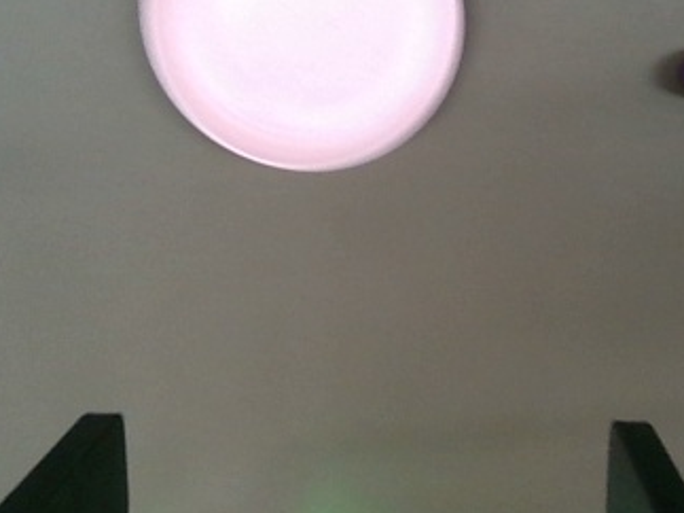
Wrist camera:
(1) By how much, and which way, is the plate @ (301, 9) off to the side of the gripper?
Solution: left 6.7 cm
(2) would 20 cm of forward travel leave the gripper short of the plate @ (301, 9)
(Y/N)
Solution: Y
